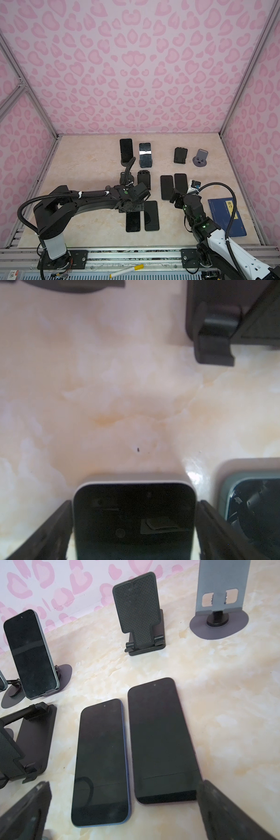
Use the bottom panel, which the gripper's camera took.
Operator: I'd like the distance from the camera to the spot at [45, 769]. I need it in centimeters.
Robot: 21.5 cm
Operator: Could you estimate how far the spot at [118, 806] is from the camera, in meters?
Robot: 0.165 m
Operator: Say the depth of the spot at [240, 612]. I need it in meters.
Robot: 0.282 m
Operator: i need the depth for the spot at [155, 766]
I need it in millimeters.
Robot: 178 mm
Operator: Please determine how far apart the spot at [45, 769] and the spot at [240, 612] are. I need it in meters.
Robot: 0.387 m
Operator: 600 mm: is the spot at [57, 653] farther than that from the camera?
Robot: No
